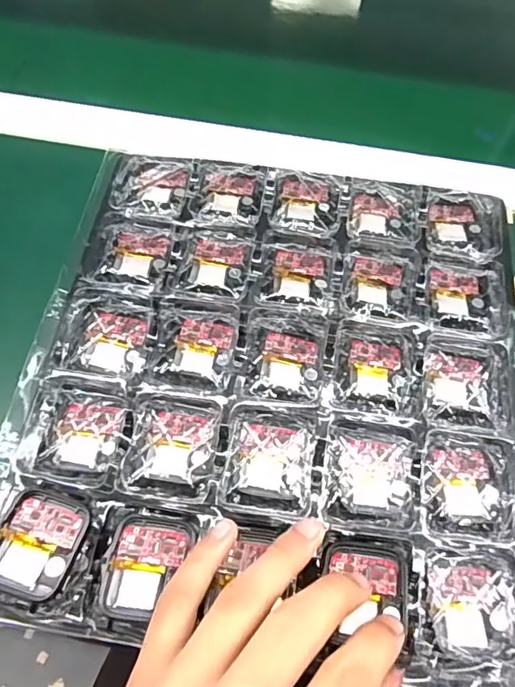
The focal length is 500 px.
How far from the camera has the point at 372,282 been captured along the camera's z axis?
0.302m

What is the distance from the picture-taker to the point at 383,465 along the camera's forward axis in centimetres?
25.0

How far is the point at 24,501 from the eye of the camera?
233mm

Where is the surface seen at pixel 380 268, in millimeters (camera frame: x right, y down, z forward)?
(77, -46, 306)

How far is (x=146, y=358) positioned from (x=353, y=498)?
0.431 ft

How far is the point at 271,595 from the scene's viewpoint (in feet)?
0.638

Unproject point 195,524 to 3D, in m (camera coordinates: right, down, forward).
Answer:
(-0.029, 0.085, 0.233)

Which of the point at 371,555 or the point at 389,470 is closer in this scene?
the point at 371,555

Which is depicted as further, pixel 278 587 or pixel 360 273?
pixel 360 273

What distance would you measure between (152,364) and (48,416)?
6.0 cm

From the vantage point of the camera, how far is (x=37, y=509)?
0.765 feet

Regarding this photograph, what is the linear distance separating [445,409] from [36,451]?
0.214m

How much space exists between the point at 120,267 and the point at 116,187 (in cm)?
6.1

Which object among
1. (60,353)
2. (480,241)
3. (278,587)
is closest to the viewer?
(278,587)

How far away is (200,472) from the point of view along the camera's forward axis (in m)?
0.250

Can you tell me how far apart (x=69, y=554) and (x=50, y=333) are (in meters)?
0.116

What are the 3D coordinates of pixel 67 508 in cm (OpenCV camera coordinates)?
(-8.8, 7.7, 23.5)

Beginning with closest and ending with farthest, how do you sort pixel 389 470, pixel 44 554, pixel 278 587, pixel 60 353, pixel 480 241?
pixel 278 587 < pixel 44 554 < pixel 389 470 < pixel 60 353 < pixel 480 241

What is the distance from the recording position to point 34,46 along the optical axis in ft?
3.948

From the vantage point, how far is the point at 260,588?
195 mm

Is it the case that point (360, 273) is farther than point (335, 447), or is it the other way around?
point (360, 273)

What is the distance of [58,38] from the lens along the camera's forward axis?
4.063 ft

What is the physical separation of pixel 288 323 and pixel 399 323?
63 mm
